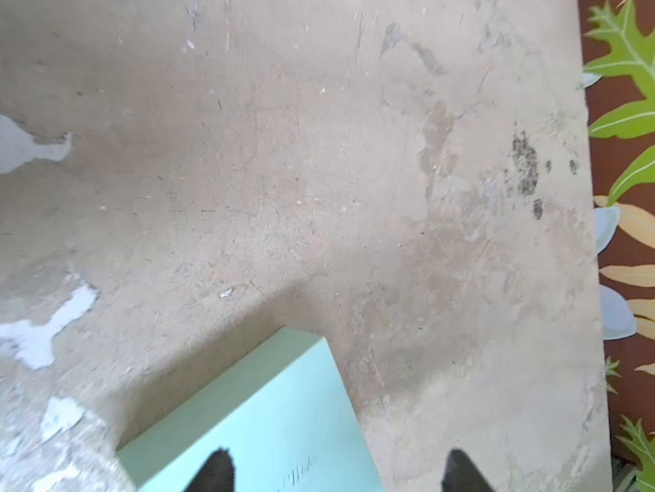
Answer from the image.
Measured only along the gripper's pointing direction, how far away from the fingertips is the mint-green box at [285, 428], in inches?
2.7 in
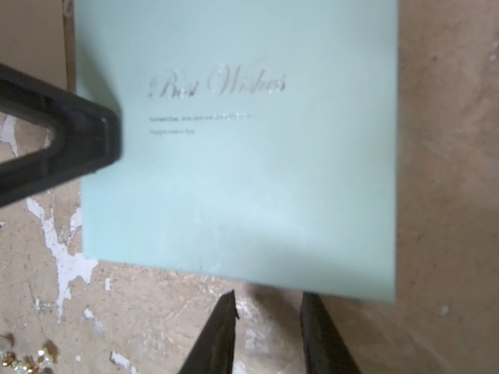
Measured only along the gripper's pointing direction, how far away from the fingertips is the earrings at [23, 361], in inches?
0.9 in
